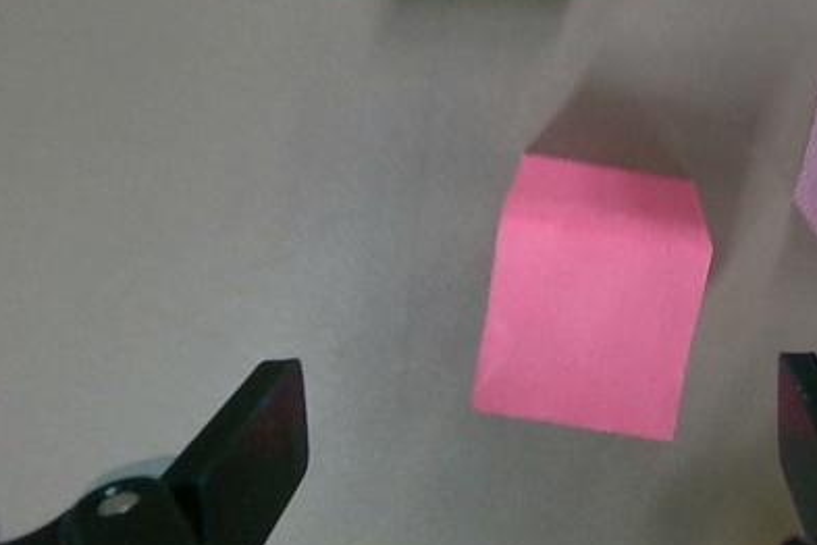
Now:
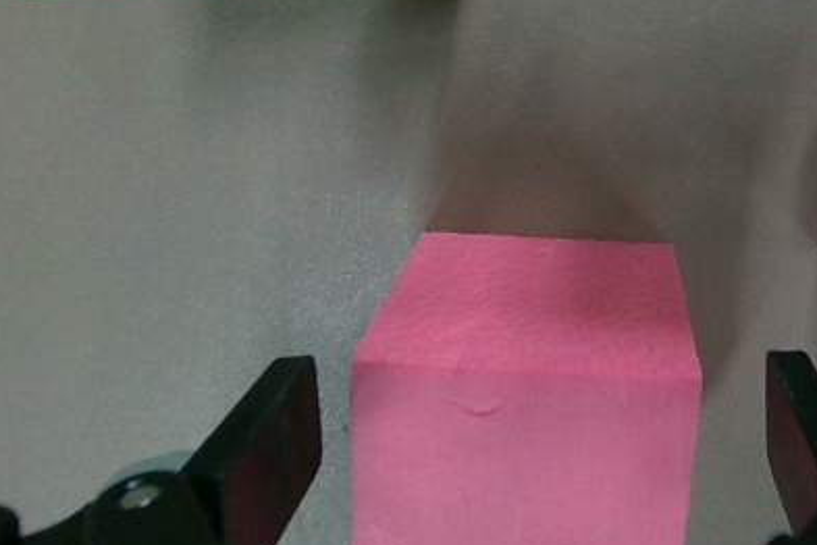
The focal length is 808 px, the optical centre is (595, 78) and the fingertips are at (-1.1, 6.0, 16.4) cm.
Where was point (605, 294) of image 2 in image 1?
[651, 202]
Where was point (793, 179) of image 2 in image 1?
[780, 147]
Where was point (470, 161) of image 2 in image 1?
[562, 107]
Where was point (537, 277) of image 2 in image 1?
[607, 187]
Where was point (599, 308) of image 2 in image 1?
[648, 208]
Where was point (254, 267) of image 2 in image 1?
[403, 164]
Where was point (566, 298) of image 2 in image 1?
[627, 201]
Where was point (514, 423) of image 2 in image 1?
[593, 267]
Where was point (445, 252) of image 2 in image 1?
[544, 166]
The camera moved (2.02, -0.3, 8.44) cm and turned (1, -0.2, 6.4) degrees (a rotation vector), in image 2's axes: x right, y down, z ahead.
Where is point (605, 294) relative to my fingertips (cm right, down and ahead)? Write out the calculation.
In image 1: (651, 202)
Lens distortion: small
With the camera's turn undone = (651, 202) rotated by (-1, 0.2, -6.4) degrees = (668, 209)
Shift in y = 209 − 294 = -85 px
Pixels from centre = 209 − 78 = 131 px
Depth = (focal length × move down − pixels from centre × move ahead) ÷ shift = (808 × (-0.3) − 131 × 8.44) ÷ (-85) = (-242.4 − 1105.64) ÷ (-85) = -1348.04 ÷ (-85) = 15.9 cm
Right of the camera = (x − centre x) × depth ÷ focal length = (605 − 595) × 15.9 ÷ 808 = 0.2 cm
Down from the camera = (y − centre y) × depth ÷ focal length = (294 − 78) × 15.9 ÷ 808 = 4.3 cm
From the fingertips = (right, down, depth) − fingertips = (0.2, 4.3, 15.9) − (-1.1, 6.0, 16.4) = (1.3, -1.7, -0.5) cm
Would the fingertips close on that exact spot? maybe
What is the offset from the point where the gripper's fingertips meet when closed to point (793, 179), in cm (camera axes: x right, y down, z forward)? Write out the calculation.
In image 1: (780, 147)
Lens distortion: small
With the camera's turn undone = (780, 147) rotated by (-1, 0.2, -6.4) degrees = (791, 140)
Shift in y = 140 − 179 = -39 px
Pixels from centre = 140 − 78 = 62 px
Depth = (focal length × move down − pixels from centre × move ahead) ÷ shift = (808 × (-0.3) − 62 × 8.44) ÷ (-39) = (-242.4 − 523.28) ÷ (-39) = -765.68 ÷ (-39) = 19.6 cm
Right of the camera = (x − centre x) × depth ÷ focal length = (793 − 595) × 19.6 ÷ 808 = 4.8 cm
Down from the camera = (y − centre y) × depth ÷ focal length = (179 − 78) × 19.6 ÷ 808 = 2.5 cm
From the fingertips = (right, down, depth) − fingertips = (4.8, 2.5, 19.6) − (-1.1, 6.0, 16.4) = (5.9, -3.5, 3.2) cm
Would the fingertips close on that exact spot? no
